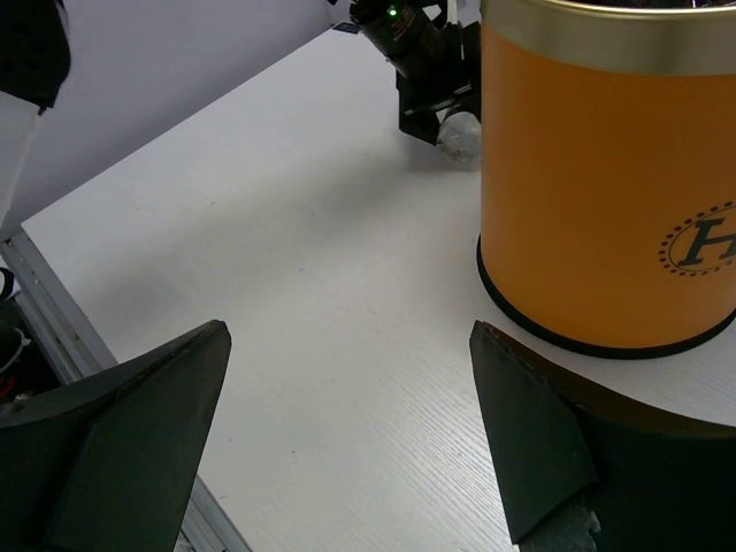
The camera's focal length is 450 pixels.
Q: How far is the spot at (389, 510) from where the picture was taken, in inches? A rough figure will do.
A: Roughly 13 in from the viewpoint.
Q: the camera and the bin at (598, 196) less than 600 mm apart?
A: Yes.
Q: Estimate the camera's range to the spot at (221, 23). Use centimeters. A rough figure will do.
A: Looks like 80 cm.
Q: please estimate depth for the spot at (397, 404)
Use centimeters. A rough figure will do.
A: Depth: 38 cm.
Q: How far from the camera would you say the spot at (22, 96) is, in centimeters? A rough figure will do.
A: The camera is 32 cm from the spot at (22, 96).
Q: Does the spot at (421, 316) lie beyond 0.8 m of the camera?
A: No.
